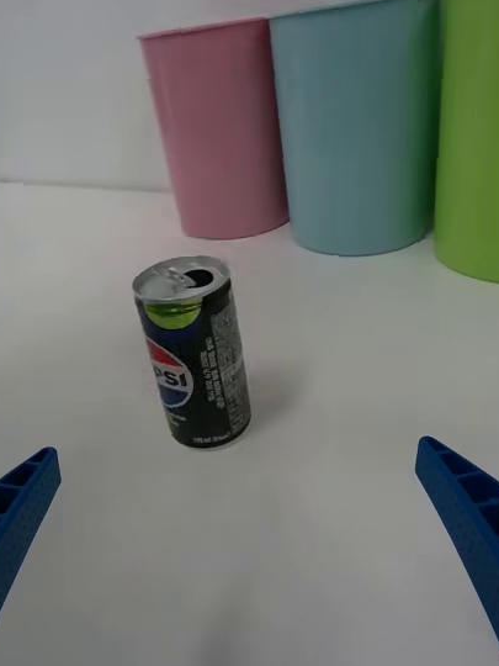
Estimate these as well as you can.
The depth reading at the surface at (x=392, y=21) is 0.38 m.
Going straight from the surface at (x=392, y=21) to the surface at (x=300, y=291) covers 0.23 m.
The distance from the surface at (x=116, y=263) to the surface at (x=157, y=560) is 0.39 m.
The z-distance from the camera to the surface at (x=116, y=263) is 0.56 m.
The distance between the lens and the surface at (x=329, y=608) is 0.21 m.
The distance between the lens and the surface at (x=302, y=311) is 0.42 m.
